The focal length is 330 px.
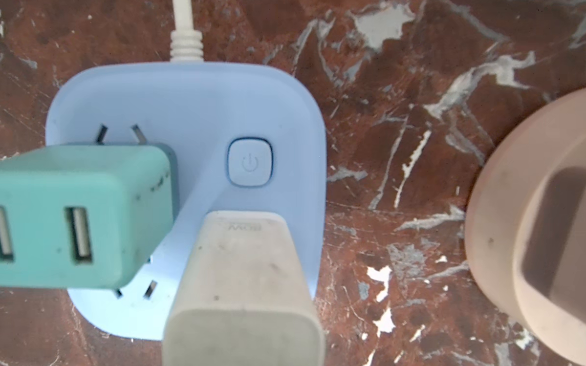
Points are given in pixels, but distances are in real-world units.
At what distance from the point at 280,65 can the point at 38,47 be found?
0.326ft

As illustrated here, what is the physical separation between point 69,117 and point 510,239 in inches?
6.30

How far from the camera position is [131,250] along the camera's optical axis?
0.068m

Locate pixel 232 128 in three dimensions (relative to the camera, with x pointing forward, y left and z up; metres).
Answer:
(0.108, 0.021, 0.017)

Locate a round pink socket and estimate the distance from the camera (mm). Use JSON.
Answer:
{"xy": [499, 220], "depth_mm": 140}

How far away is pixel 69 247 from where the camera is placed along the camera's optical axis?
0.064 m

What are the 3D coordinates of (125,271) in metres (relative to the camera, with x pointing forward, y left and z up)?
(0.068, 0.037, -0.018)

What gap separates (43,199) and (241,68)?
6.9 centimetres

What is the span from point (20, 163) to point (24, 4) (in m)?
0.092

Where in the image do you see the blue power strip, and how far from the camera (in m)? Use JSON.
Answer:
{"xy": [235, 107], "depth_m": 0.108}

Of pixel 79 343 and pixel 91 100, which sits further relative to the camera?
pixel 79 343

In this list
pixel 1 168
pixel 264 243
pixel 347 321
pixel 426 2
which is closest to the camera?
pixel 1 168

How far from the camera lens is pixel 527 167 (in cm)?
13.6

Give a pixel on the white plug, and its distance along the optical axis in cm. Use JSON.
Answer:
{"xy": [242, 326], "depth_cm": 6.2}

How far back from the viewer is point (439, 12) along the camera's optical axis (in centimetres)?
14.0

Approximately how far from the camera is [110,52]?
125 mm

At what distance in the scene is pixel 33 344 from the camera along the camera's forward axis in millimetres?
147

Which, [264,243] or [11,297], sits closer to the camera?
[264,243]

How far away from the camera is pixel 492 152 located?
0.510 feet

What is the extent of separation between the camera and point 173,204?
10.4 centimetres

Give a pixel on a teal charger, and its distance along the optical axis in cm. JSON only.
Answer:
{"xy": [61, 220], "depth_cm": 6.3}
